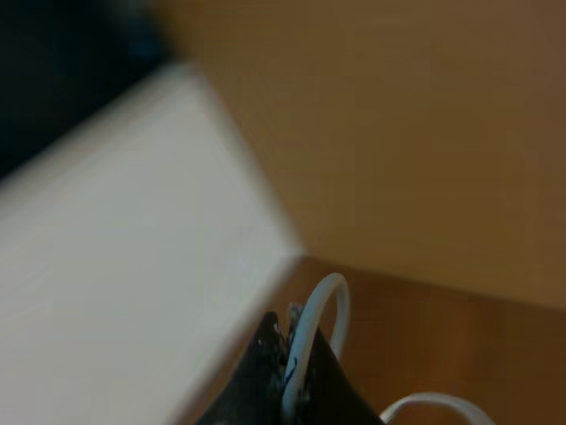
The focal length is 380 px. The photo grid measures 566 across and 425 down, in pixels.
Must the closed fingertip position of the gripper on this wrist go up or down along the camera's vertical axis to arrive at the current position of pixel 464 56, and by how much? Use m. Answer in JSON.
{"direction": "up", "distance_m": 0.156}

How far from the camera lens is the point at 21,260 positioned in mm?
403

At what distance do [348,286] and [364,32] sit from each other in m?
0.391

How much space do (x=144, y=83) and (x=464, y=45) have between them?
1.232 feet

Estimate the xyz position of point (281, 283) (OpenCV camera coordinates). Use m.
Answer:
(-0.003, 0.126, 0.677)

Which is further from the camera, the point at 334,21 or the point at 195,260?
the point at 195,260

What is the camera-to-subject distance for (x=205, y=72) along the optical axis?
19.13 inches

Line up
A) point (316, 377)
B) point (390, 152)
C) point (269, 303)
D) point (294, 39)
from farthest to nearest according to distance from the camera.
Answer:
point (269, 303) → point (390, 152) → point (294, 39) → point (316, 377)

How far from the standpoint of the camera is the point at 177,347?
0.548 m

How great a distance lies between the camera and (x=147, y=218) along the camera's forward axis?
50.5 centimetres

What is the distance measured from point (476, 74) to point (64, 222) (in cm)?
44.0

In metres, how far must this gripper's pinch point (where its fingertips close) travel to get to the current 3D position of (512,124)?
0.307

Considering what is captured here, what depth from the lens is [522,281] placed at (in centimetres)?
43.5

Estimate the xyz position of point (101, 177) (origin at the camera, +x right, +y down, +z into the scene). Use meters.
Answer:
(-0.220, -0.042, 0.459)

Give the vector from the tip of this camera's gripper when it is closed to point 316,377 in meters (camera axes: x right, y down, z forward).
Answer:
(0.007, -0.008, -0.032)

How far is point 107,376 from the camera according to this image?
47.6 centimetres

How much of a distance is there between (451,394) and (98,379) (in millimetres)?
418

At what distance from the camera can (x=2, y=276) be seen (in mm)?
392

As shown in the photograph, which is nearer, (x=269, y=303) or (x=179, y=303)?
(x=179, y=303)

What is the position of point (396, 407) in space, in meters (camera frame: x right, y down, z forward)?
(0.130, 0.224, 0.439)

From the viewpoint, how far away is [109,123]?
1.515 feet

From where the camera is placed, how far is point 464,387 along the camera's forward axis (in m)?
0.425

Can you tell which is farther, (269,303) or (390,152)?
(269,303)

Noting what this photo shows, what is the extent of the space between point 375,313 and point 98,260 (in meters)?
0.377

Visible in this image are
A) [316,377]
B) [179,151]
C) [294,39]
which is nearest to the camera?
[316,377]

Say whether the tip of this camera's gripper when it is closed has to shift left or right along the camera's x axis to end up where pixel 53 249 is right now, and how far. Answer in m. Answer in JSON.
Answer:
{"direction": "left", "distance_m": 0.257}

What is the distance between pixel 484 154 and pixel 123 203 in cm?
40.9
